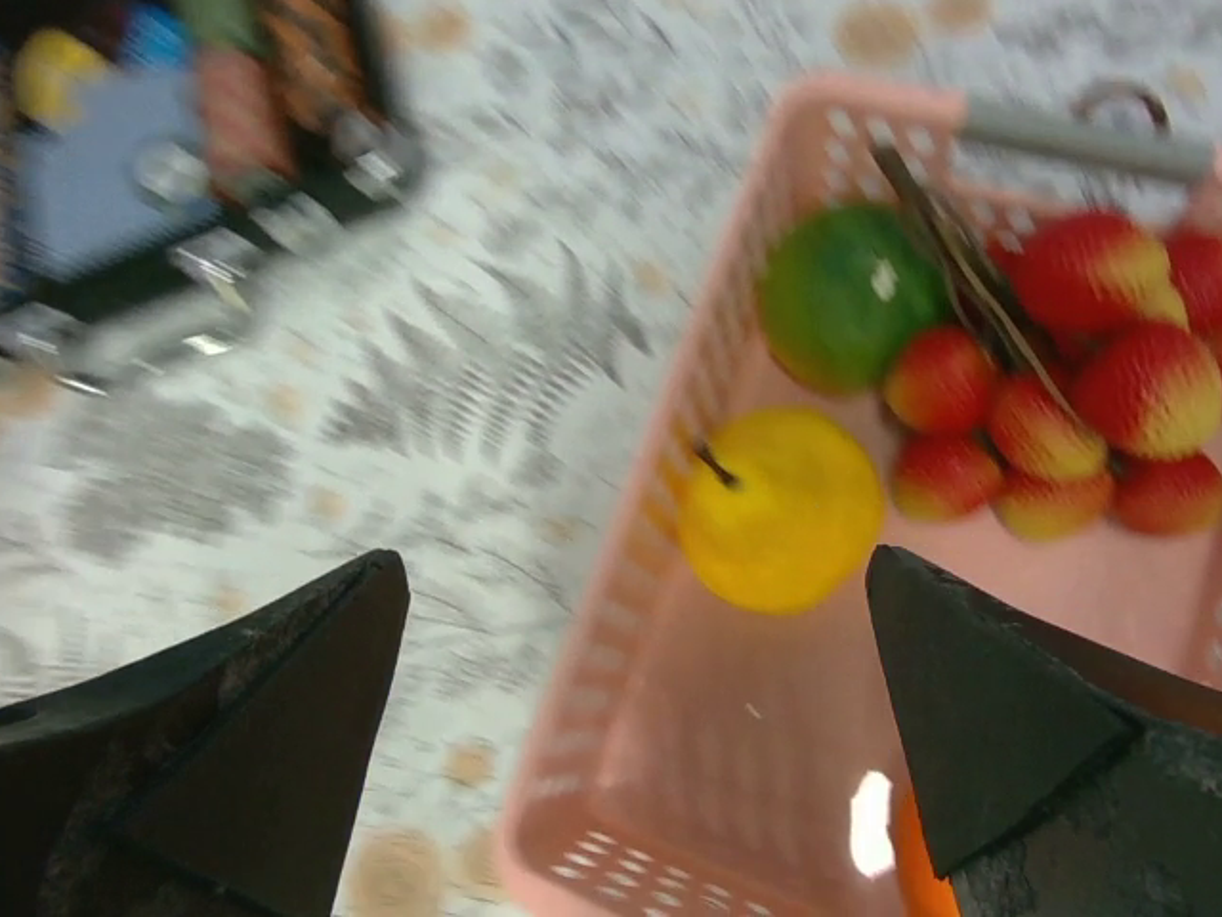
Using top-left origin pixel coordinates, which of the green round fruit at (844, 297) or the yellow lemon has the minimum vertical coordinate?
1: the green round fruit
2: the yellow lemon
1
If you slide a card upward over the picture from the bottom, which of the green round fruit at (844, 297) or the yellow lemon disappears sooner?
1: the yellow lemon
2: the green round fruit
1
Which vertical edge of the picture, right or left, is nearest to the green round fruit at (844, 297)?
1: right
2: left
1
